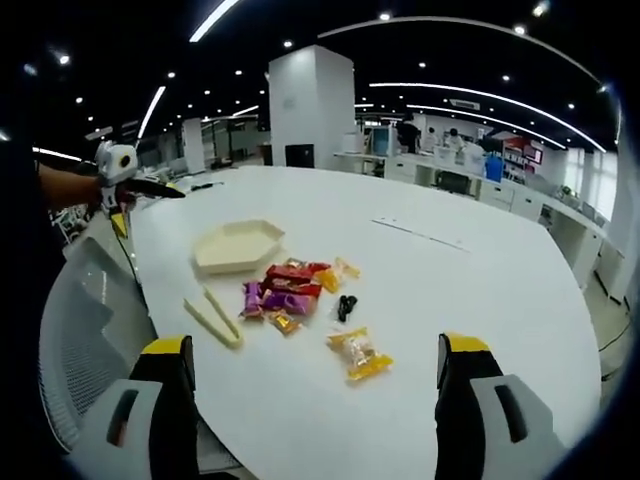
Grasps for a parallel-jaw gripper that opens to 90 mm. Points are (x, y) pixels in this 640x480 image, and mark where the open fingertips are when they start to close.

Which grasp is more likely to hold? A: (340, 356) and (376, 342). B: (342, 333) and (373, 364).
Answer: A

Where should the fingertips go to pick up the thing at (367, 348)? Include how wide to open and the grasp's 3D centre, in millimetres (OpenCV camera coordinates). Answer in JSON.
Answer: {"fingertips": [[338, 358], [378, 341]], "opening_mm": 57, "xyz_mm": [52, 128, 231]}

